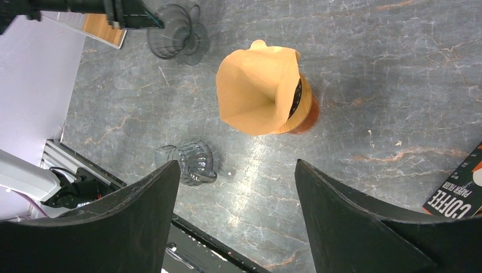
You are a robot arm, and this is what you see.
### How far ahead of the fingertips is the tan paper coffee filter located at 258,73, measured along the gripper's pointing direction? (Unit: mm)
188 mm

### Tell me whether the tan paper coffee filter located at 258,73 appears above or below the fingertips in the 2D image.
above

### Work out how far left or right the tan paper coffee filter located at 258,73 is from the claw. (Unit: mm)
28 mm right

